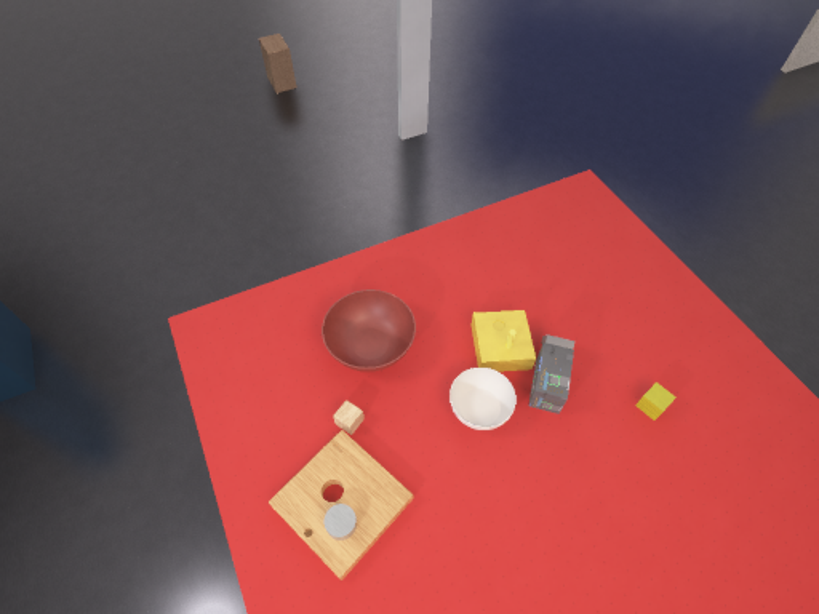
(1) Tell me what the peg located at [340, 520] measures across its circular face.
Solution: ~2 inches.
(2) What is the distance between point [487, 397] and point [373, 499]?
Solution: ~11 inches.
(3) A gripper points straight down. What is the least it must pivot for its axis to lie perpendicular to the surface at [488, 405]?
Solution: ~1 deg.
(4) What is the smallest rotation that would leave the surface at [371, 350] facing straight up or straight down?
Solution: ~1 deg.
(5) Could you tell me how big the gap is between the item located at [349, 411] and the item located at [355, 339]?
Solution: ~2 inches.
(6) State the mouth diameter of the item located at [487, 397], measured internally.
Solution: ~4 inches.
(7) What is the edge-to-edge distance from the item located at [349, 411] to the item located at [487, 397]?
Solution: ~6 inches.
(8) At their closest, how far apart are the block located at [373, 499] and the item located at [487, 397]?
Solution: ~6 inches.
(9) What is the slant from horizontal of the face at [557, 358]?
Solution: ~0 deg.
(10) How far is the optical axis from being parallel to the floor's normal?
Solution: ~35 deg.
